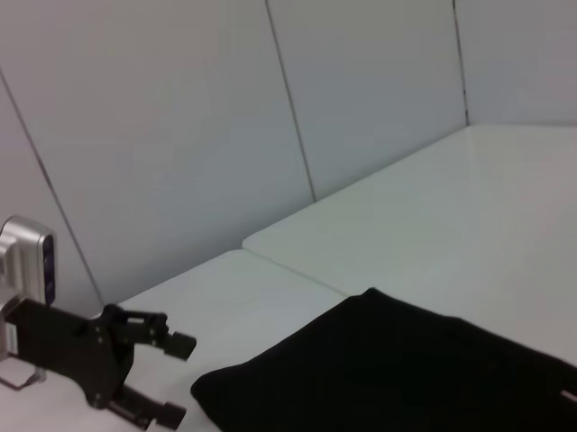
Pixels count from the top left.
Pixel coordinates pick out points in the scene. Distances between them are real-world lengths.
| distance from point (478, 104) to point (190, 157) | 584 mm |
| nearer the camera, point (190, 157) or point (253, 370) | Point (253, 370) |
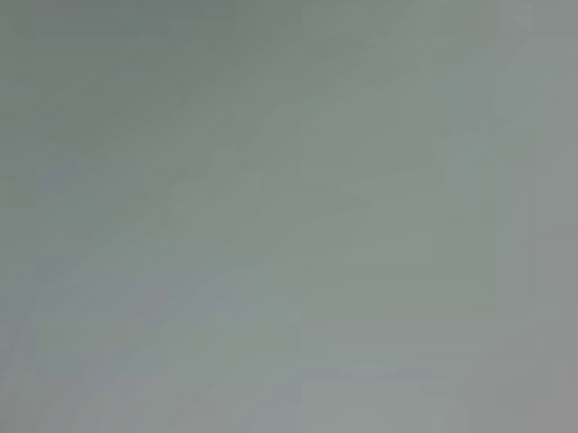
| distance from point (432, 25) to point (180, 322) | 282 mm |
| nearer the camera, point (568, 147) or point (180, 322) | Point (180, 322) |
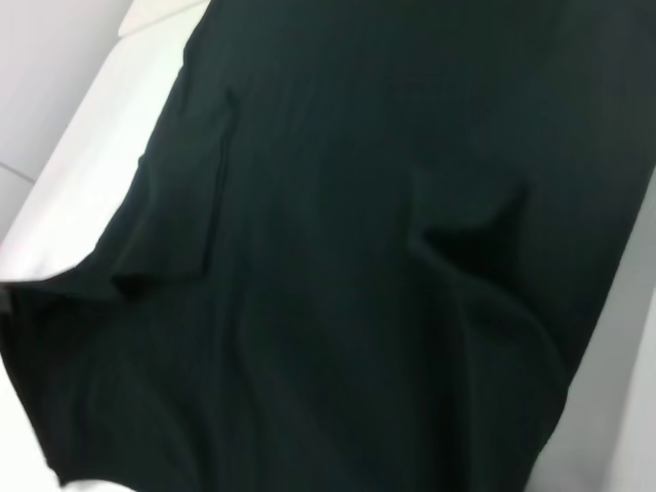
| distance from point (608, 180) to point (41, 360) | 442 mm |
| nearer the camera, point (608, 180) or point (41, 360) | Point (608, 180) |
